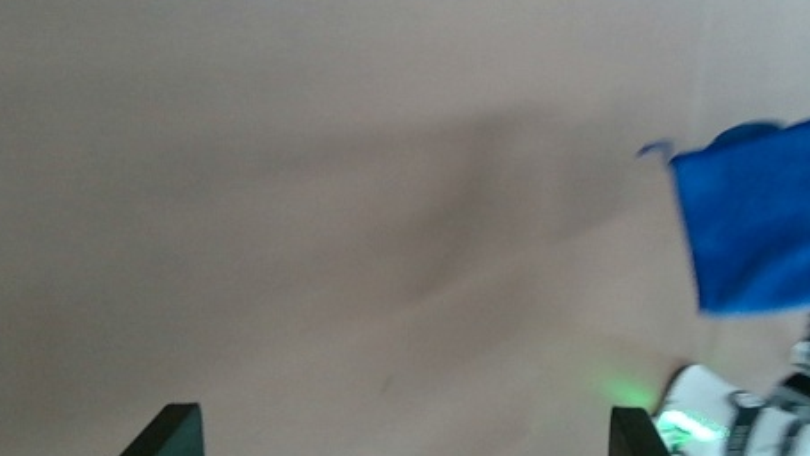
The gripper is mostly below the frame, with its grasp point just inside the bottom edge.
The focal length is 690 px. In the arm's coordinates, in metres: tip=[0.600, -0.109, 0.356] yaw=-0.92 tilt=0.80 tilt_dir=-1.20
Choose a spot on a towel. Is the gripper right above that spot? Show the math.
Towel: at (769, 193)
Going straight down, the gripper lands at: (9, 175)
Gap right in the picture ~ 0.423 m
Gap up in the picture ~ -0.047 m
Picture right, in the arm's axes = (cos(yaw), sin(yaw)) = (cos(-0.92), sin(-0.92)) = (0.606, -0.796)
Picture up, in the arm's axes = (-sin(yaw), cos(yaw)) = (0.796, 0.606)
Move = gap right * picture right + gap up * picture up = 0.423 * (0.606, -0.796) + (-0.047) * (0.796, 0.606) = (0.219, -0.365) m
New position = tip + move = (0.600, -0.109) + (0.219, -0.365) = (0.819, -0.474) m
Length of the move = sqrt(0.219**2 + (-0.365)**2) = 0.426 m
Lined up (within 0.02 m)? 0.426 >= 0.02, so no
